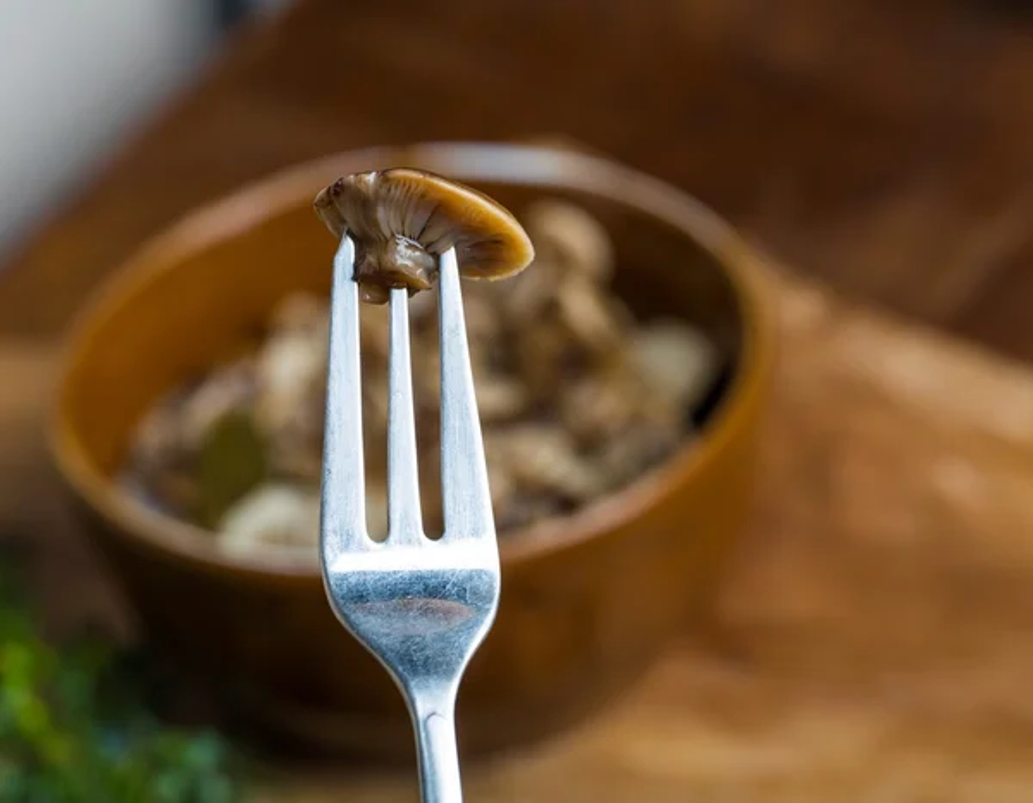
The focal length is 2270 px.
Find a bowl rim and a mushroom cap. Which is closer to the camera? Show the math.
Bowl rim: at (460, 168), depth ≈ 51.5 cm
Mushroom cap: at (427, 219), depth ≈ 29.8 cm
Depths: 29.8 < 51.5
Closer: mushroom cap
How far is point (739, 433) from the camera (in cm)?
44.1
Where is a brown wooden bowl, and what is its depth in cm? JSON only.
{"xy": [548, 567], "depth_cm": 41.7}
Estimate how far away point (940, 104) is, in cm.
64.2
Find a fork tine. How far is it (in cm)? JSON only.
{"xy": [341, 421], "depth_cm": 30.1}
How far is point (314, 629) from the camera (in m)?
0.420
